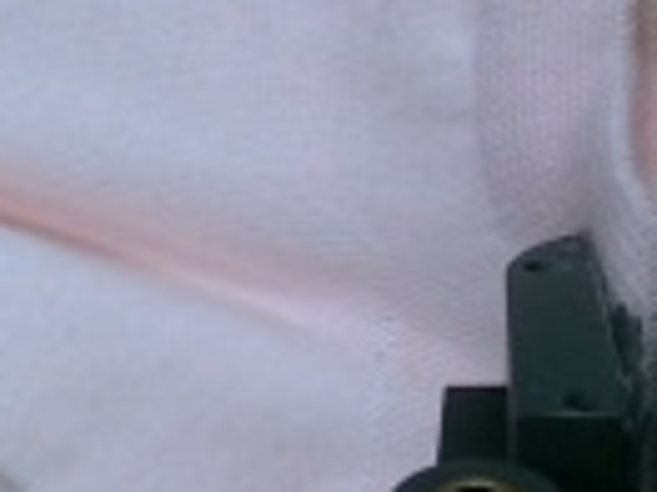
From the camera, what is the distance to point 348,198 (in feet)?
0.354

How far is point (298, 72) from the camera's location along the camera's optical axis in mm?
121

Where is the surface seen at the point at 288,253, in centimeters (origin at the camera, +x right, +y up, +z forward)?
(-0.3, -0.1, 11.0)

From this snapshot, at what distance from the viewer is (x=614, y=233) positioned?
100 mm

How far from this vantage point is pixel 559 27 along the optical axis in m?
0.098

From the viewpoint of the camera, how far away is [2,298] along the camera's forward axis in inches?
4.98

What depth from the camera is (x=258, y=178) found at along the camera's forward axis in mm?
116

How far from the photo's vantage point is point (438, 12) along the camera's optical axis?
0.103m

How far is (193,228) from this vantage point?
120mm

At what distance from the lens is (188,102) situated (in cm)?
13.0
